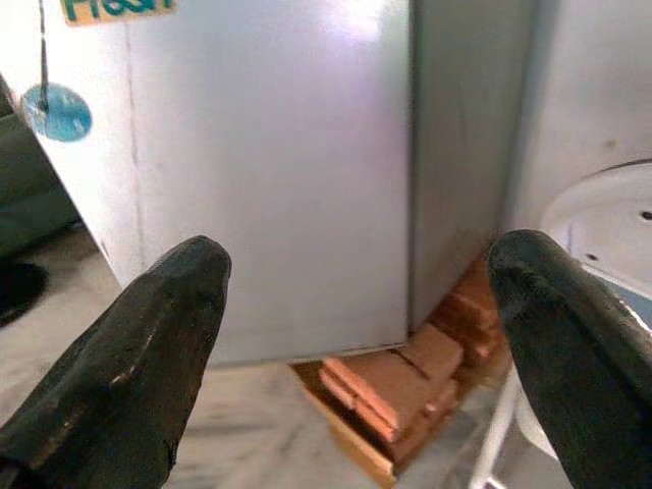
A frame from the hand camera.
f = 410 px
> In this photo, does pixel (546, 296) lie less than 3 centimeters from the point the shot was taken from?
no
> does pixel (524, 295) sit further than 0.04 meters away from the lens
yes
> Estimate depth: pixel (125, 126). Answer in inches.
Pixel (125, 126) appears at a camera distance of 17.5 inches.
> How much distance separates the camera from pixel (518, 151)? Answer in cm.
Along the camera's viewing axis, pixel (518, 151) is 84.6 centimeters out.
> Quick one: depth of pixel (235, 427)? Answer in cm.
Along the camera's viewing axis, pixel (235, 427) is 87.3 centimeters out.
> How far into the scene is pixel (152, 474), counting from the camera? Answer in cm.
The z-distance from the camera to pixel (152, 474) is 6.6 centimeters.
